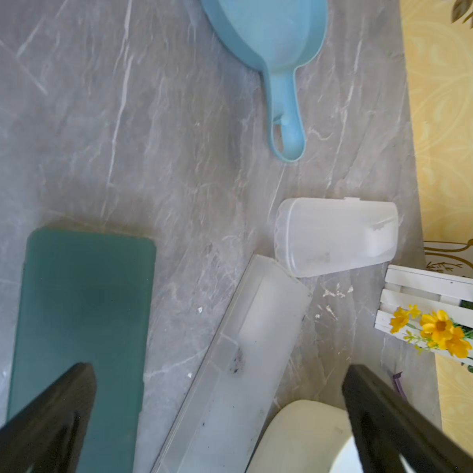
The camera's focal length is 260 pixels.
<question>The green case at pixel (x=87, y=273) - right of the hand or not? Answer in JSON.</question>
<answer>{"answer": false}</answer>
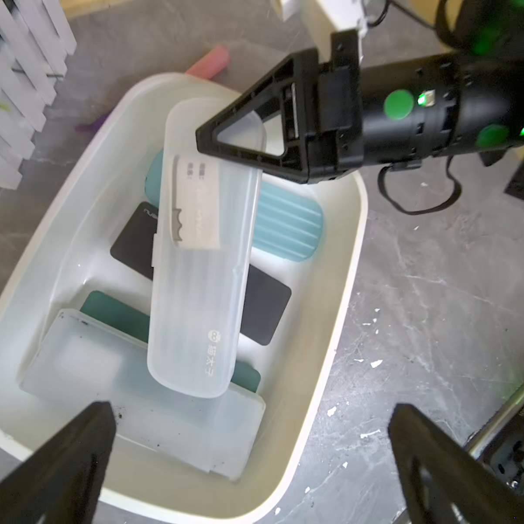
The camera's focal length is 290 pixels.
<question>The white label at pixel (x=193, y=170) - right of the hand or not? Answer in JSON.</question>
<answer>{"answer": false}</answer>
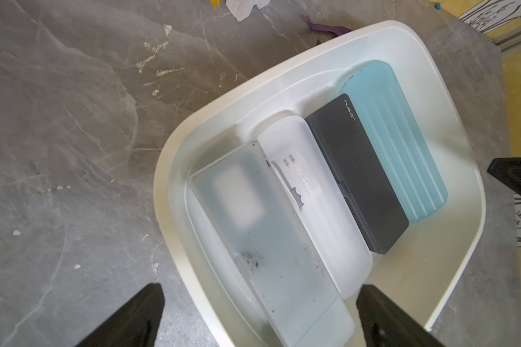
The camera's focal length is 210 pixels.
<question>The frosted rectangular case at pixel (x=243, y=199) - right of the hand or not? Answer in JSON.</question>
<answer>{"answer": false}</answer>
